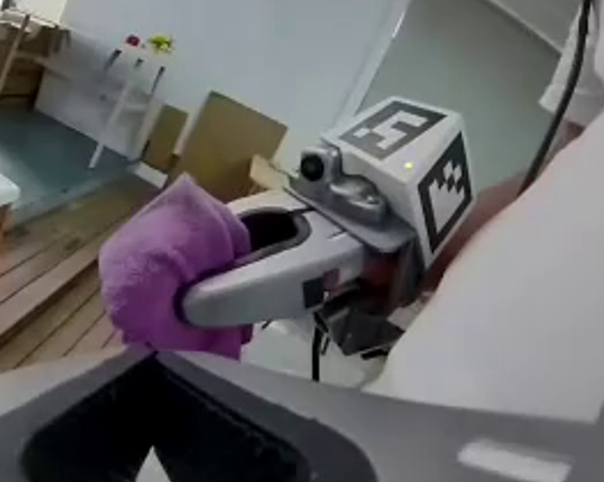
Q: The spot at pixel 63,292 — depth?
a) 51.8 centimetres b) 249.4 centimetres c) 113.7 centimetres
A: c
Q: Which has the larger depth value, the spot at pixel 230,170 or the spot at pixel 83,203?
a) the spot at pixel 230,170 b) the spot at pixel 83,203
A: a
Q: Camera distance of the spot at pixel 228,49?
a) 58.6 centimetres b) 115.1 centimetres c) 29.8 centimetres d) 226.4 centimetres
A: d
